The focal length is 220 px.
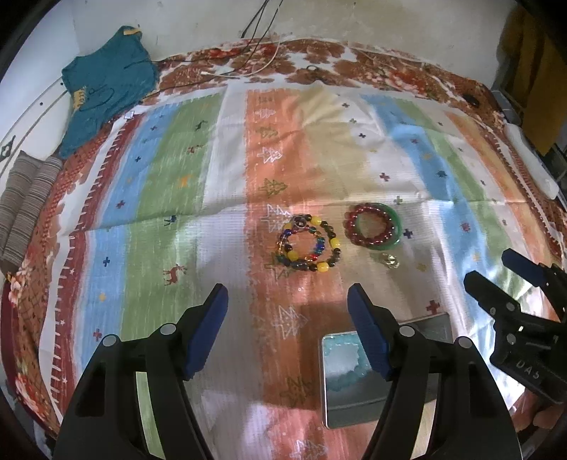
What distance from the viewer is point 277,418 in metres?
0.167

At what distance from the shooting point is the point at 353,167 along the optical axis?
0.340 m

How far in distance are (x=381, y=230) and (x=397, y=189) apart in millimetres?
89

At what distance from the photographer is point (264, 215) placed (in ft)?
0.941

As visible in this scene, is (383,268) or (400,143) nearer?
(383,268)

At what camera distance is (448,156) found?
0.393 m

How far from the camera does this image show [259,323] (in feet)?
0.720

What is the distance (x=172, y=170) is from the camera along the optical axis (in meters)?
0.329

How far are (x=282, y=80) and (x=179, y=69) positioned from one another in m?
0.394

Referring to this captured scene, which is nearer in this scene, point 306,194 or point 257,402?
point 257,402

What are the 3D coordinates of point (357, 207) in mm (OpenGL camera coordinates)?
(98, 37, -293)

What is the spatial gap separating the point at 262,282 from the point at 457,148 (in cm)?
58.8

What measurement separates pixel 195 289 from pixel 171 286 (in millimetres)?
34

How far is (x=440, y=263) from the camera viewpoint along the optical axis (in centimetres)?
26.1

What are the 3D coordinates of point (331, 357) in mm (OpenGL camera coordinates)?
(47, -133, -204)

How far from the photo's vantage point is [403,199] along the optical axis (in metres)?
0.307

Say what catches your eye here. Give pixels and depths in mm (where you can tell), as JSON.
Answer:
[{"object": "red bead bracelet", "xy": [369, 226]}, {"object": "open metal tin", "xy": [349, 403], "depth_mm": 177}, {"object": "small clear trinket", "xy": [389, 260]}, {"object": "teal garment", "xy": [106, 84]}, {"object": "green bangle", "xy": [396, 220]}, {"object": "multicoloured bead bracelet", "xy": [308, 245]}]

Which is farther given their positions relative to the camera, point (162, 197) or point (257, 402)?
point (162, 197)
